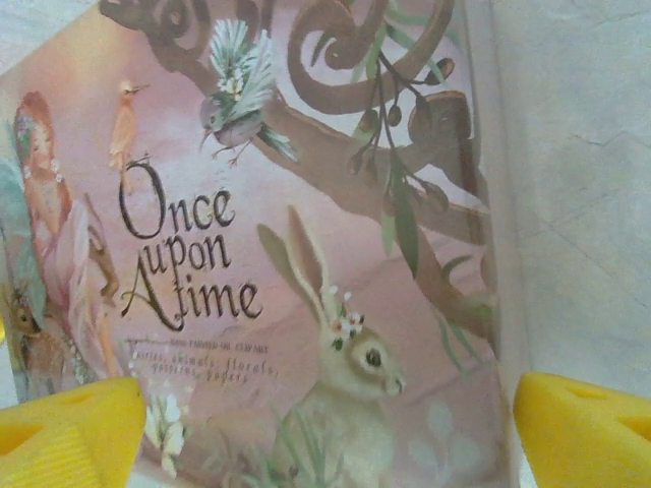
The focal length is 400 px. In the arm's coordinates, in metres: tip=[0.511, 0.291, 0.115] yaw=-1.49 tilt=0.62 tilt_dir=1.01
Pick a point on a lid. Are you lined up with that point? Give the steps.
Lid: pixel (306, 255)
Where the gripper would land if it went straight down: (349, 377)
Gap right in the image: about -0.013 m
Gap up in the image: about 0.031 m
Image right, in the arm's axes = (cos(yaw), sin(yaw)) = (cos(-1.49), sin(-1.49)) = (0.081, -0.997)
Image up, in the arm's axes = (-sin(yaw), cos(yaw)) = (0.997, 0.081)
Move = gap right * image right + gap up * image up = -0.013 * (0.081, -0.997) + 0.031 * (0.997, 0.081) = (0.030, 0.015) m
New position = tip + move = (0.511, 0.291) + (0.030, 0.015) = (0.541, 0.306) m
Length of the move = sqrt(0.030^2 + 0.015^2) = 0.034 m
Lined up (within 0.02 m)? 0.034 >= 0.02, so no
